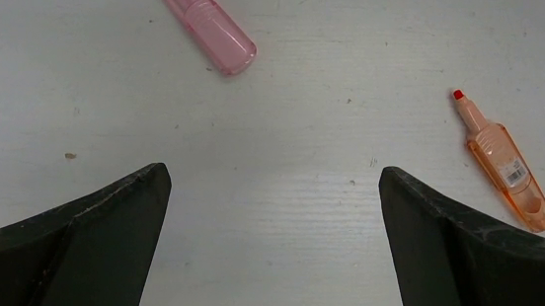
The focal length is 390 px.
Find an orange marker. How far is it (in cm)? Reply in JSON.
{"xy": [502, 166], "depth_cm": 25.8}
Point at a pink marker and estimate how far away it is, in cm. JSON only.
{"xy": [201, 15], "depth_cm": 23.8}
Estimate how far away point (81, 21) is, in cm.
24.4
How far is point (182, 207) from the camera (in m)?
0.257
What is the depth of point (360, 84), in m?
0.260
